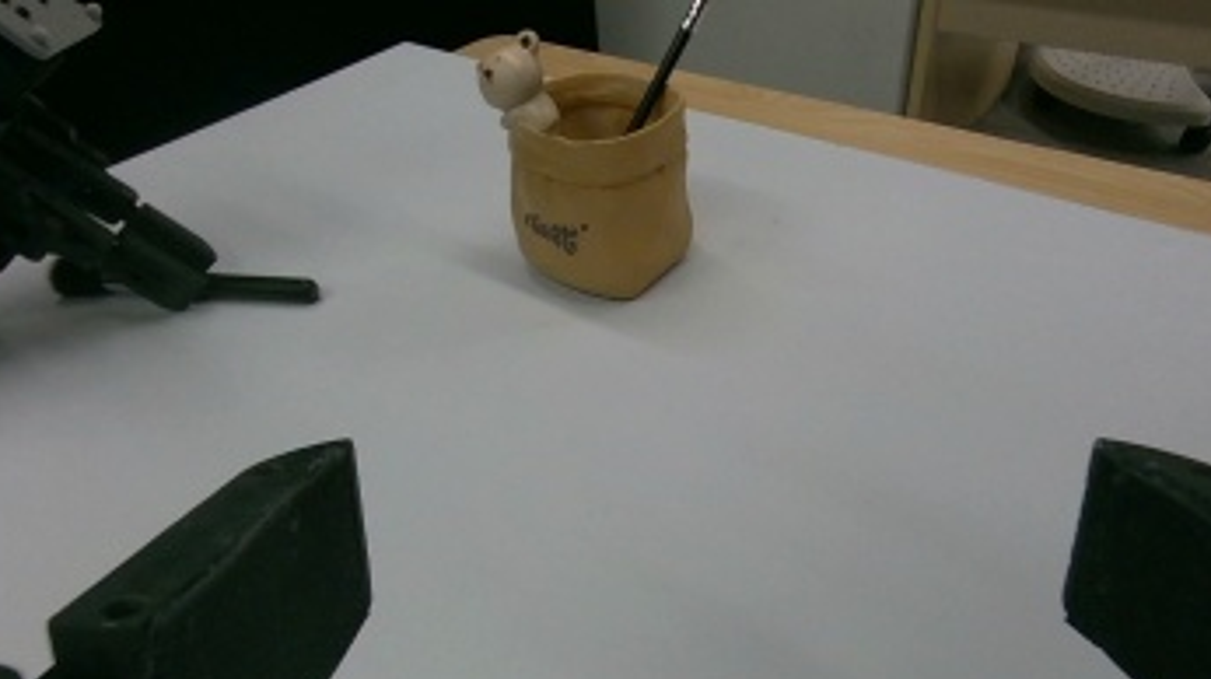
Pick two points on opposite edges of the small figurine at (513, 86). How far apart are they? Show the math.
Real span: about 2.3 cm
Endpoints: (485, 94), (539, 79)
Span in pixels = sqrt((539 - 485)^2 + (94 - 79)^2) = 56 px
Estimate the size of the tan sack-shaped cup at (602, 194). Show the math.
Real span: about 10.2 cm
Endpoints: (602, 75), (602, 295)
Span in pixels = 295 - 75 = 220 px
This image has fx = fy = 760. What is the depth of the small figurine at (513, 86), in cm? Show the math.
Depth = focal length * real span / span in pixels = 760 * 2.3 / 56 = 31.2 cm
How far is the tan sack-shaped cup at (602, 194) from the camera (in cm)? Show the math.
Depth = focal length * real span / span in pixels = 760 * 10.2 / 220 = 35.2 cm
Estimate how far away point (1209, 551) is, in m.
0.072
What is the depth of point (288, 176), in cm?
47.4
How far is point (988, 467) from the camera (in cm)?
26.3
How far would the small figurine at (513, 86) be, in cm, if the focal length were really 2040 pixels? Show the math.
Depth = focal length * real span / span in pixels = 2040 * 2.3 / 56 = 83.8 cm
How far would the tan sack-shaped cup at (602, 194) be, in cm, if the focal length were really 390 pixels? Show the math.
Depth = focal length * real span / span in pixels = 390 * 10.2 / 220 = 18.1 cm
